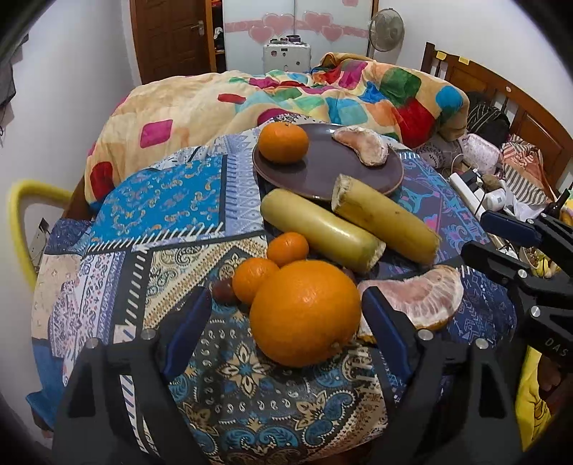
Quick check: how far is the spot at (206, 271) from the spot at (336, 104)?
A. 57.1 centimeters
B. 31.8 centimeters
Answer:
A
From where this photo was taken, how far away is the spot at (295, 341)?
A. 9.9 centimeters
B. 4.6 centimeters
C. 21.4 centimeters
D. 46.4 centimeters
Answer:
A
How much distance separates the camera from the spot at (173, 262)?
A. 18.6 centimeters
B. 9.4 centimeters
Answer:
A
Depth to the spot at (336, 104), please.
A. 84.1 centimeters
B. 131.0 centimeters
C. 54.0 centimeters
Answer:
C
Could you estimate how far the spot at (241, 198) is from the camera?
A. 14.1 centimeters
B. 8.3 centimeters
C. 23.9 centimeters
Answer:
C
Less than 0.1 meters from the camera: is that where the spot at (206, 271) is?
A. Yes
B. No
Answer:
B
